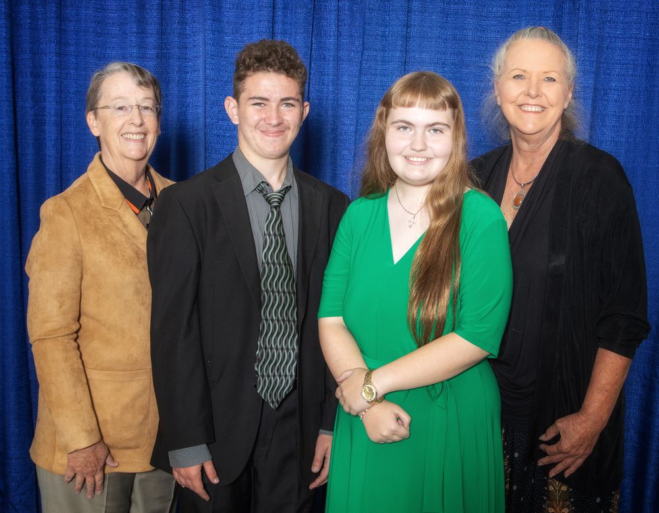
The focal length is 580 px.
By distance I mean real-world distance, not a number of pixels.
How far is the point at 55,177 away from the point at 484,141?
1869 millimetres

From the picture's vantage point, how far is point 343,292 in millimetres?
1604

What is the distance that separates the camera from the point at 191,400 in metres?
1.58

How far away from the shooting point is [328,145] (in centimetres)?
257

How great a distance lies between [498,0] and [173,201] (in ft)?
5.60

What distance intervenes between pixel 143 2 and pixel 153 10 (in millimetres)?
57

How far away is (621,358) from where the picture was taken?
1660 millimetres

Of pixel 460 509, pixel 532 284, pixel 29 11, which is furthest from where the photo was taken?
pixel 29 11

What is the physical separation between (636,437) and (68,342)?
2413 mm

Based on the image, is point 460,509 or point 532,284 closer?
point 460,509

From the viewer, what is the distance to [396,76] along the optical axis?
252 cm

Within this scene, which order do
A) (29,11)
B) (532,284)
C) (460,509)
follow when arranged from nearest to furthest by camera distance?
(460,509), (532,284), (29,11)

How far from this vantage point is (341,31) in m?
2.51

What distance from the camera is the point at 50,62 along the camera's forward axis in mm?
2473

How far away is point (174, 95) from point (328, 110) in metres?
0.66

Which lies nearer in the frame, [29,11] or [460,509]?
[460,509]

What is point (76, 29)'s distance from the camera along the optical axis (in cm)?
248

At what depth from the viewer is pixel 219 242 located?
1.61 meters

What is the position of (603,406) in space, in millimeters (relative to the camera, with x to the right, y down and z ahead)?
(786, 431, 1672)

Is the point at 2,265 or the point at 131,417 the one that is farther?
the point at 2,265

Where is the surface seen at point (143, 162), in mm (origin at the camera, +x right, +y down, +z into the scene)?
(-599, -304, 1880)

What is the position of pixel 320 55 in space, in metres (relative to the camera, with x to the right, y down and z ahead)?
(-0.04, -0.87, 2.52)

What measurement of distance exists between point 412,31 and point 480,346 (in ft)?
5.33
